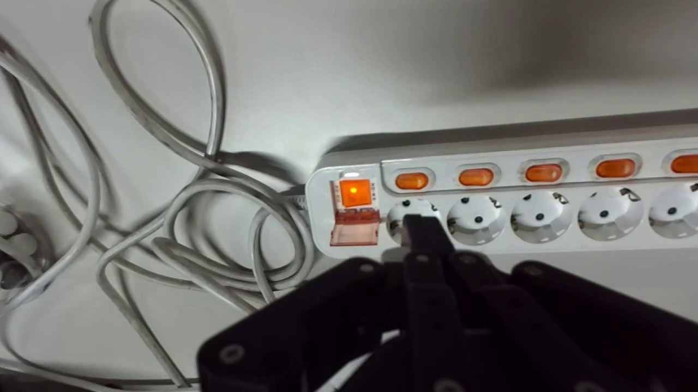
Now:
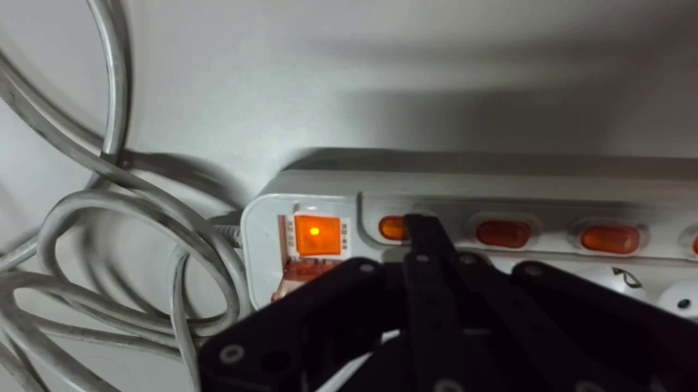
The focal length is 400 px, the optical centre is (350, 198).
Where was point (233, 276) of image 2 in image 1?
[301, 230]
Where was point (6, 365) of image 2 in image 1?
[126, 315]
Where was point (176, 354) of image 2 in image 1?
[258, 296]
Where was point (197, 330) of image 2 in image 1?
[271, 277]
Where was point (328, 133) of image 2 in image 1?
[358, 130]
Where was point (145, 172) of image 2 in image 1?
[233, 165]
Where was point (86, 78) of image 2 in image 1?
[194, 104]
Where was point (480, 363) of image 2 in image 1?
on the gripper
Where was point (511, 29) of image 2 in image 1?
[473, 57]
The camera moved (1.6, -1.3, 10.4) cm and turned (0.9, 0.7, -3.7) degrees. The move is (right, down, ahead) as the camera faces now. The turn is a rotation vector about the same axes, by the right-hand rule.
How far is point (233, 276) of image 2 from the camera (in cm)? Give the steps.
In image 1: (301, 230)
Lens distortion: small
With the camera's turn undone = (301, 230) rotated by (-0.9, -0.7, 3.7) degrees = (294, 233)
Parallax in x = 294 - 233 = 61 px
Pixels from centre = 294 - 350 = -56 px
Depth = (focal length * move right - pixels from centre * move ahead) / parallax = (400 * 1.6 - (-56) * 10.4) / 61 = (640 - (-582.4)) / 61 = 1222.4 / 61 = 20.0 cm
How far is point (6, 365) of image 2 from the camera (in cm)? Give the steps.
In image 1: (126, 315)
Lens distortion: small
With the camera's turn undone = (126, 315) rotated by (-0.9, -0.7, 3.7) degrees = (111, 308)
Parallax in x = 111 - 6 = 105 px
Pixels from centre = 111 - 350 = -239 px
Depth = (focal length * move right - pixels from centre * move ahead) / parallax = (400 * 1.6 - (-239) * 10.4) / 105 = (640 - (-2485.6)) / 105 = 3125.6 / 105 = 29.8 cm
